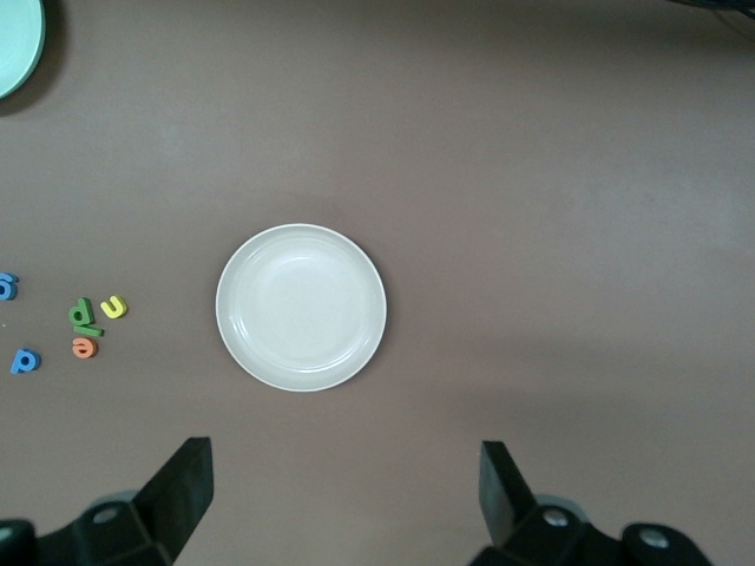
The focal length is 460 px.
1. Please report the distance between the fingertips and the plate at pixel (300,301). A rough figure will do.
About 40 cm
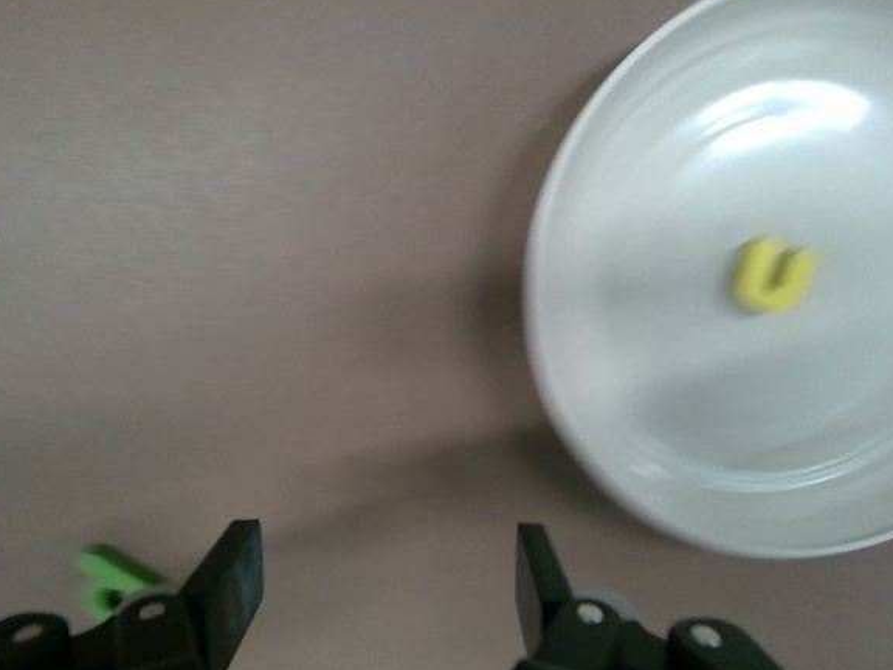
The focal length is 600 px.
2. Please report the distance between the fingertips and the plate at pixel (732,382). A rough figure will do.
About 14 cm
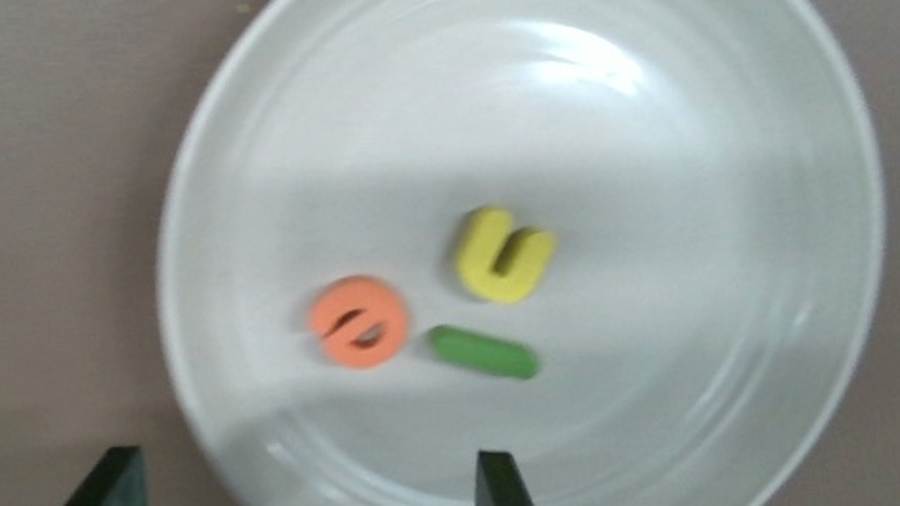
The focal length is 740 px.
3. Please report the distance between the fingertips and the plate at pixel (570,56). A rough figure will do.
About 13 cm
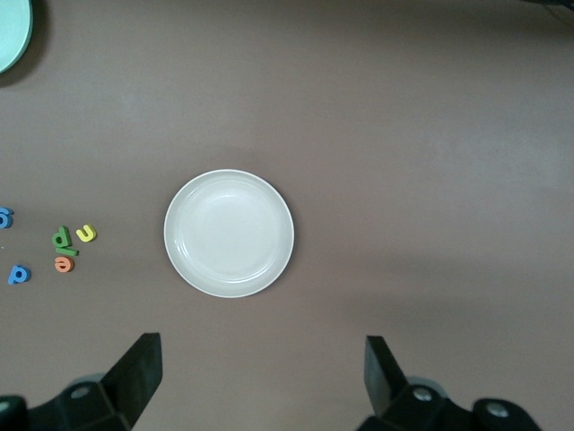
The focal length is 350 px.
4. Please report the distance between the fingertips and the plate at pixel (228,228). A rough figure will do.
About 40 cm
